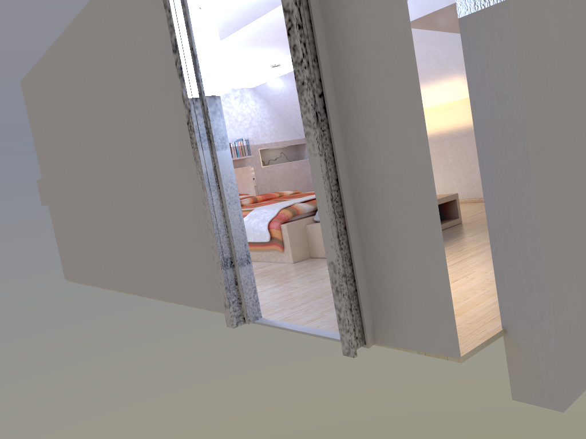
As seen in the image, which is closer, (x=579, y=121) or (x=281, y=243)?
(x=579, y=121)

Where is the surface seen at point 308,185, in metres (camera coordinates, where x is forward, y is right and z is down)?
(8.68, 0.26, -0.58)

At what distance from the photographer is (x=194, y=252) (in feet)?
11.3

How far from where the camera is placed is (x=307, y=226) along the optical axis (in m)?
4.61

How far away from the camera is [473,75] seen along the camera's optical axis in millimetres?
2057

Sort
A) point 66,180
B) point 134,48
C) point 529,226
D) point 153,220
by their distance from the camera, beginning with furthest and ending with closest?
point 66,180, point 153,220, point 134,48, point 529,226

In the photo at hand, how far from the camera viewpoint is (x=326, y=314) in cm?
283

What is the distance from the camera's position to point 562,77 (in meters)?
2.16

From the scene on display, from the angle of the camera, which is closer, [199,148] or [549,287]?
[549,287]

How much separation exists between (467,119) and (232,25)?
10.2ft

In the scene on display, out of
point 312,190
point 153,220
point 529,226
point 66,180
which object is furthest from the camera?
point 312,190

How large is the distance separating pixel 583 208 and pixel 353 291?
1082 mm

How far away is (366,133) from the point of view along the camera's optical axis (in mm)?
2086

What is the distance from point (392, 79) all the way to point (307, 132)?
0.40 m

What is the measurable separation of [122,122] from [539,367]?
3.27 metres

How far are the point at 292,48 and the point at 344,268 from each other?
953 mm

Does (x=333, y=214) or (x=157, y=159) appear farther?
(x=157, y=159)

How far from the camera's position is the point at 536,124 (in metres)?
1.99

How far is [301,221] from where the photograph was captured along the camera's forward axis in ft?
15.1

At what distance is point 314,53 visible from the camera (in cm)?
215

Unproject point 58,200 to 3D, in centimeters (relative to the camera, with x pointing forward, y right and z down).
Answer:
(571, -264, -21)

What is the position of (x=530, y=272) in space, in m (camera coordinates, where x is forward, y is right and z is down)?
(2.04, 0.95, 0.21)

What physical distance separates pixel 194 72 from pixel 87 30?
6.08 feet
